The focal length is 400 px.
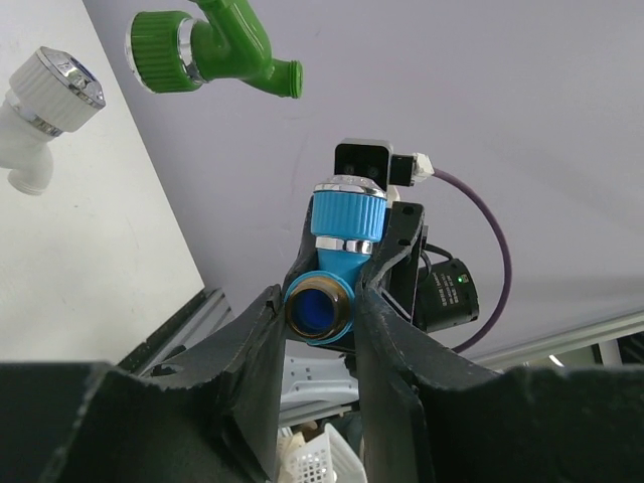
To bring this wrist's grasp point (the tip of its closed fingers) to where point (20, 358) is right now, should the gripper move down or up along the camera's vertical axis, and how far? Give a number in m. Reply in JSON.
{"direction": "down", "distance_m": 0.078}

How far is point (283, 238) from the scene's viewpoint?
0.751 m

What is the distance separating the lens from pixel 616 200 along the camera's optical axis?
0.671m

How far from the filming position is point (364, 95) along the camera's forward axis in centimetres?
66.5

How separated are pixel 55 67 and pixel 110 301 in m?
0.327

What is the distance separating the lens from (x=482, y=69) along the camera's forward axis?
63.5cm

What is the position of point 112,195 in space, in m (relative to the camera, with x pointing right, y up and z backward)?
(-0.285, 0.070, -0.525)

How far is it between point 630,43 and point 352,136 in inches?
17.65

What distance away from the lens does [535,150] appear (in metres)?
0.660

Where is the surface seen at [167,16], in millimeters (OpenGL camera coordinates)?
(-74, 109, -184)

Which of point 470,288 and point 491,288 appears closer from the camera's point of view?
point 470,288

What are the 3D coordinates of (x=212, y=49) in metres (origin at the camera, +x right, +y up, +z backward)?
(-0.053, 0.093, -0.183)

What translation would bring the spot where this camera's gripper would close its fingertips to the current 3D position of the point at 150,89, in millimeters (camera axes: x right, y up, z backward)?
(-87, 98, -50)

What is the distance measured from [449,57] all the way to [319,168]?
279mm

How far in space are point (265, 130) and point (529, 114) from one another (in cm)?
44.7

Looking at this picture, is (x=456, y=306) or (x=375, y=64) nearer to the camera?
(x=456, y=306)

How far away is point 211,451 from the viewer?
6.2 cm

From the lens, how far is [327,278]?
0.152 m

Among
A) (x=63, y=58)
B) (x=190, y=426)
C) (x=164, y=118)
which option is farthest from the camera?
(x=164, y=118)

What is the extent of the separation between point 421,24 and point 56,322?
2.119 ft

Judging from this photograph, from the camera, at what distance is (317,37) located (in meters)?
0.648

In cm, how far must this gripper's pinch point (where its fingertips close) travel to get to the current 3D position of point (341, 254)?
4.8

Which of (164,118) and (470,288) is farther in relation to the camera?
(164,118)

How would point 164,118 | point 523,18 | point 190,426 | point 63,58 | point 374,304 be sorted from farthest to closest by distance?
point 164,118, point 523,18, point 63,58, point 374,304, point 190,426

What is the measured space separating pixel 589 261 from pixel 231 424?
2.644 ft

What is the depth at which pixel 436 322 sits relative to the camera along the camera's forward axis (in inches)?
12.49

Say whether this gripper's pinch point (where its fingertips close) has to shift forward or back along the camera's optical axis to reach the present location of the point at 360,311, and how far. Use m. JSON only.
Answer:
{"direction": "back", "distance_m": 0.028}
